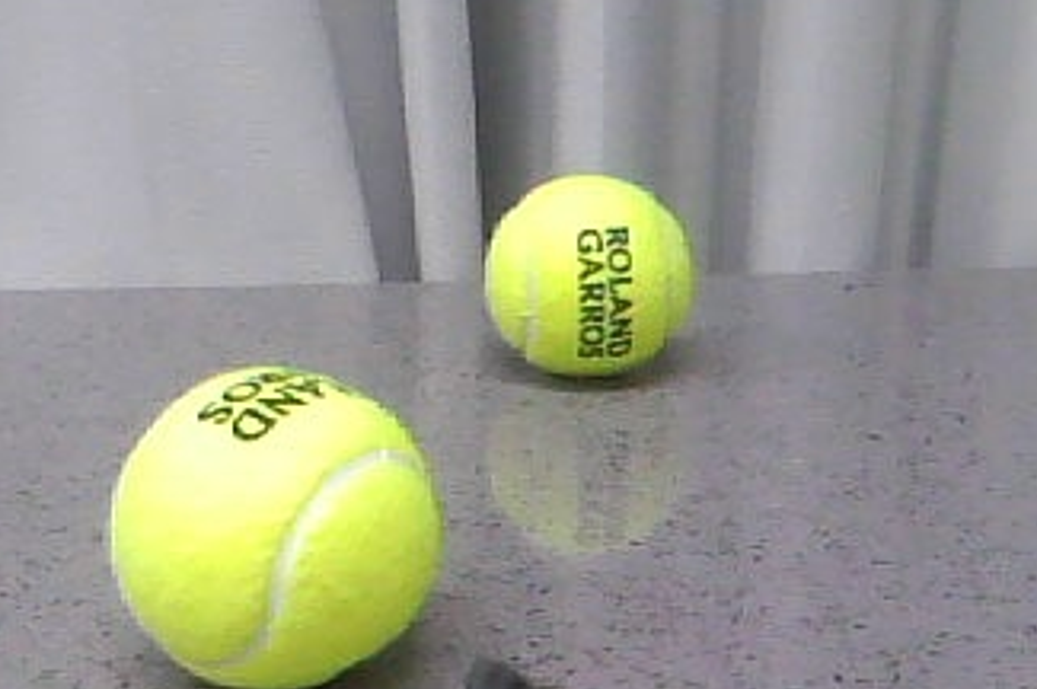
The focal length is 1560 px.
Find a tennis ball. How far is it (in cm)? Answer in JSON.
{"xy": [276, 527], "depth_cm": 30.2}
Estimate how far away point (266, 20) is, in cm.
62.2
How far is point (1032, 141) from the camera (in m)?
0.651
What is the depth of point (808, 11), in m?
0.623
